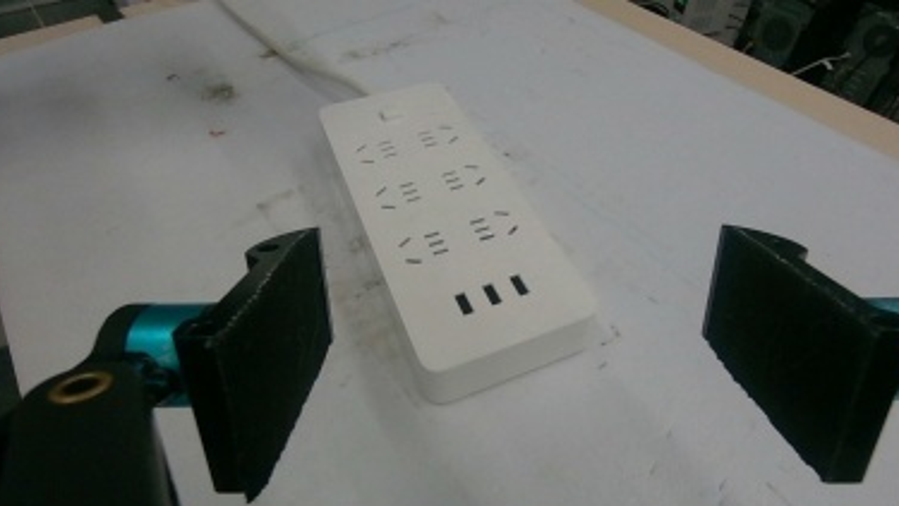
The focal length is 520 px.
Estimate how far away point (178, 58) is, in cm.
43.5
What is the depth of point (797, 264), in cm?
8.9
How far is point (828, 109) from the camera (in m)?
0.408
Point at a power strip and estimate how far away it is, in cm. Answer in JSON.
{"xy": [492, 300], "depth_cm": 23.8}
